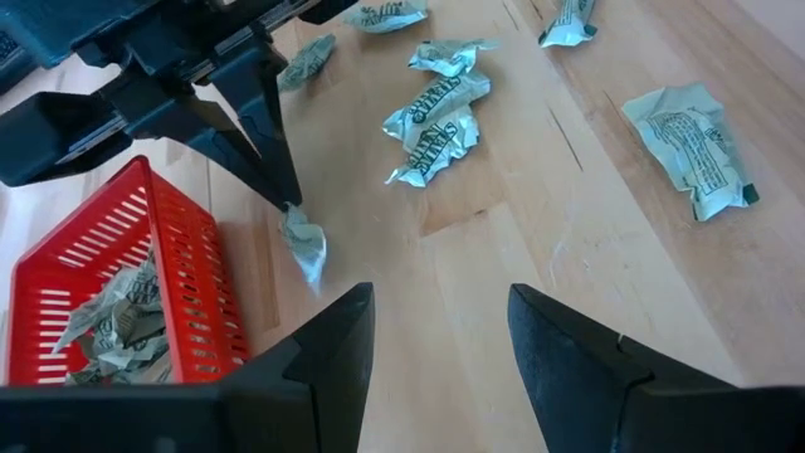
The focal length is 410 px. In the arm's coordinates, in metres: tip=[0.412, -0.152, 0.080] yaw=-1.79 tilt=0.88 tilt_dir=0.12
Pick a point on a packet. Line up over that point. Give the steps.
Packet: at (674, 115)
Where the gripper would land: (494, 346)
Gap right in the image ≈ 0.082 m
Gap up in the image ≈ 0.078 m
Image right, in the arm's axes = (cos(yaw), sin(yaw)) = (cos(-1.79), sin(-1.79)) = (-0.217, -0.976)
Image up, in the arm's axes = (-sin(yaw), cos(yaw)) = (0.976, -0.217)
Move = gap right × image right + gap up × image up = 0.082 × (-0.217, -0.976) + 0.078 × (0.976, -0.217) = (0.058, -0.097) m
Target = tip + move = (0.412, -0.152) + (0.058, -0.097) = (0.470, -0.249) m
Length of the move = √(0.058² + (-0.097)²) = 0.113 m
Lined up before the move (within 0.02 m)? 0.113 ≥ 0.02, so no
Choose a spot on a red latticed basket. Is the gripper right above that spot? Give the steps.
Red latticed basket: at (208, 340)
Where the gripper would land: (494, 346)
Gap right in the image ≈ -0.121 m
Gap up in the image ≈ 0.007 m
Image right, in the arm's axes = (cos(yaw), sin(yaw)) = (cos(-1.79), sin(-1.79)) = (-0.217, -0.976)
Image up, in the arm's axes = (-sin(yaw), cos(yaw)) = (0.976, -0.217)
Move = gap right × image right + gap up × image up = -0.121 × (-0.217, -0.976) + 0.007 × (0.976, -0.217) = (0.033, 0.117) m
Target = tip + move = (0.412, -0.152) + (0.033, 0.117) = (0.445, -0.035) m
Length of the move = √(0.033² + 0.117²) = 0.122 m
Lined up (within 0.02 m)? 0.122 ≥ 0.02, so no
